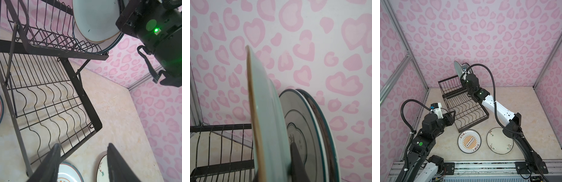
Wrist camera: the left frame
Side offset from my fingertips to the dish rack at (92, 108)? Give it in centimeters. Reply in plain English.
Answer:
I'd say 3.7 centimeters right.
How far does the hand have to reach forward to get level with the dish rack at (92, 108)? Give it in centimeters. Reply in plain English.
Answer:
I'd say 30.9 centimeters.
